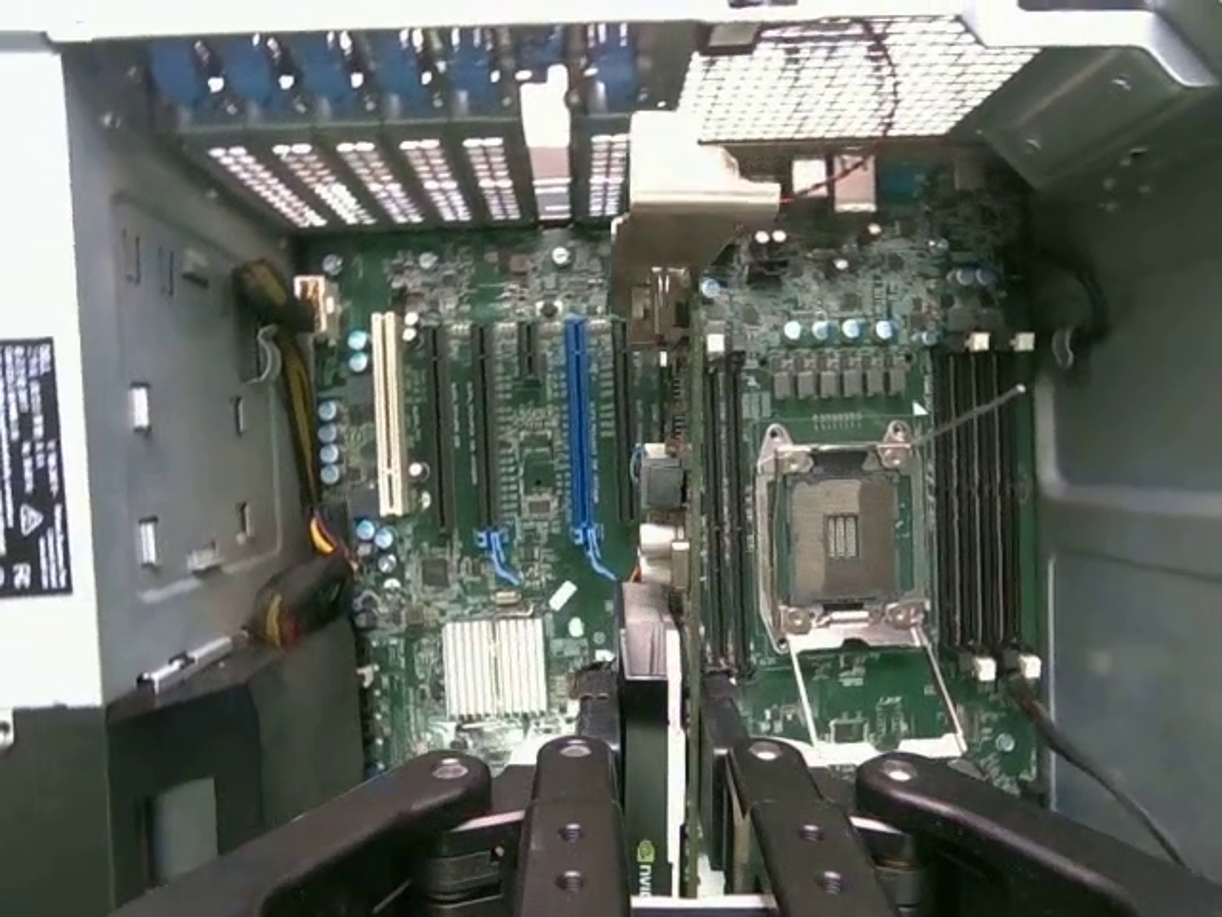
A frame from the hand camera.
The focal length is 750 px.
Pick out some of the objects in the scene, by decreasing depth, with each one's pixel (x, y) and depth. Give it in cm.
1. black memory slot: [1009, 375], 33.5 cm
2. black memory slot: [736, 606], 33.1 cm
3. black memory slot: [715, 501], 33.1 cm
4. silver heatsink: [491, 667], 32.8 cm
5. black memory slot: [625, 421], 32.6 cm
6. black memory slot: [482, 335], 32.4 cm
7. blue expansion slot: [585, 533], 32.4 cm
8. green computer motherboard: [485, 411], 32.3 cm
9. black memory slot: [436, 341], 32.2 cm
10. white expansion slot: [386, 329], 31.6 cm
11. black cable: [1053, 736], 30.3 cm
12. blue expansion slot: [611, 50], 21.0 cm
13. blue expansion slot: [470, 56], 20.8 cm
14. blue expansion slot: [249, 71], 20.7 cm
15. blue expansion slot: [321, 63], 20.7 cm
16. blue expansion slot: [392, 56], 20.7 cm
17. blue expansion slot: [176, 71], 20.7 cm

